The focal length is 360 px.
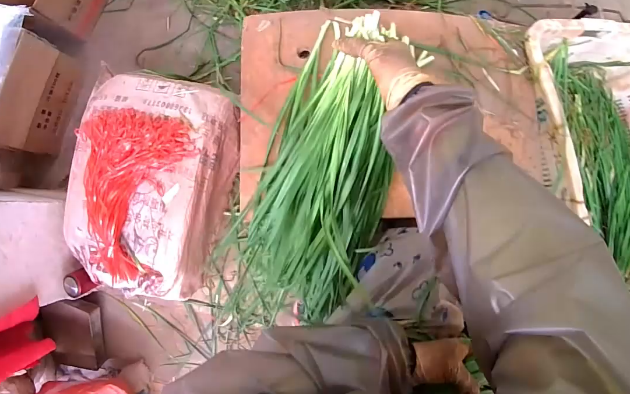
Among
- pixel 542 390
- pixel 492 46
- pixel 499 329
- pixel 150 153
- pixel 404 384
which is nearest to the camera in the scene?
pixel 542 390

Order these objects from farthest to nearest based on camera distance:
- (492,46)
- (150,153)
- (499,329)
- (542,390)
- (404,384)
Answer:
(150,153), (492,46), (404,384), (499,329), (542,390)

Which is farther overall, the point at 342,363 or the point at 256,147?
the point at 256,147

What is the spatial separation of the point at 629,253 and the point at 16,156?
1.751m

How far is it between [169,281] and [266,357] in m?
0.435

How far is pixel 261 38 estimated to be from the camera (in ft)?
1.879

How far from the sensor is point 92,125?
0.678 meters

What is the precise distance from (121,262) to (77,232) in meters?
0.156

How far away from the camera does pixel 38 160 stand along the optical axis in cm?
88.8

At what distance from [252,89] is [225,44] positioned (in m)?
0.429

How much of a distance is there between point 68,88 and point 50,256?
1.764 feet

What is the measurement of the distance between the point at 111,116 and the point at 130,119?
0.068 meters

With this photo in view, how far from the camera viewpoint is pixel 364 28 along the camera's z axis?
38.6cm

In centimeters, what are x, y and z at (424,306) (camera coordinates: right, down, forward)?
(13.7, 13.4, 41.7)

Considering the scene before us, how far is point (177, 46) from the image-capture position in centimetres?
90.4

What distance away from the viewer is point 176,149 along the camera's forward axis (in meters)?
0.688

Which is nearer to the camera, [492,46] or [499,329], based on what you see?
[499,329]

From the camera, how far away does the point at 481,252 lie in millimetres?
271

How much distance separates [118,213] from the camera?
677 millimetres

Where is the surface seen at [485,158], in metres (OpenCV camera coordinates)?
(0.155, -0.038, 0.299)

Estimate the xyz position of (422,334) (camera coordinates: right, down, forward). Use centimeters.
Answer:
(13.7, 17.2, 41.6)

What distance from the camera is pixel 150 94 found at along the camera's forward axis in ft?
2.348

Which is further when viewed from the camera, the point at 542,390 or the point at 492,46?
the point at 492,46
